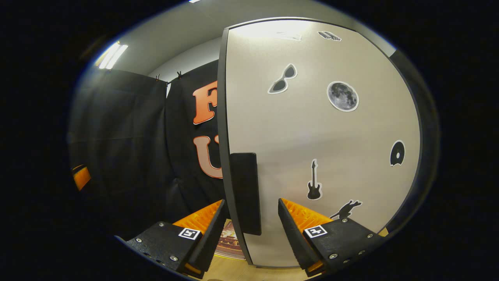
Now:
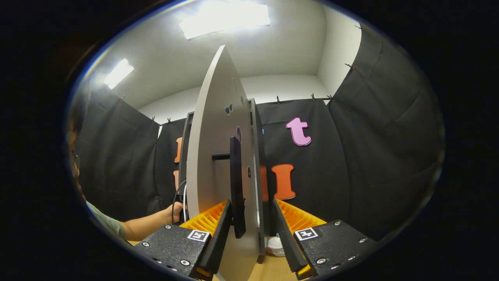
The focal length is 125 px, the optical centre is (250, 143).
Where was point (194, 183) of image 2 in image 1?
moved
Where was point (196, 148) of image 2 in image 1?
moved
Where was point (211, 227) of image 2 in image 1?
on the gripper
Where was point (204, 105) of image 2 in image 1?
moved
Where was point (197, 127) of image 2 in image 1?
moved
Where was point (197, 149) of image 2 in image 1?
moved
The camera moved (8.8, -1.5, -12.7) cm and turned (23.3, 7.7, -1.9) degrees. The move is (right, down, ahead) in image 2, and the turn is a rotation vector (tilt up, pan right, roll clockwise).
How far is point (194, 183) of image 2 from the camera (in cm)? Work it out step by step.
Same point in image 1: it moved, so can't triangulate
Depth by eye ≈ 10.8 cm
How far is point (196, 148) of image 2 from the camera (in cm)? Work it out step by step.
Same point in image 1: it moved, so can't triangulate
Depth by eye ≈ 12.4 cm
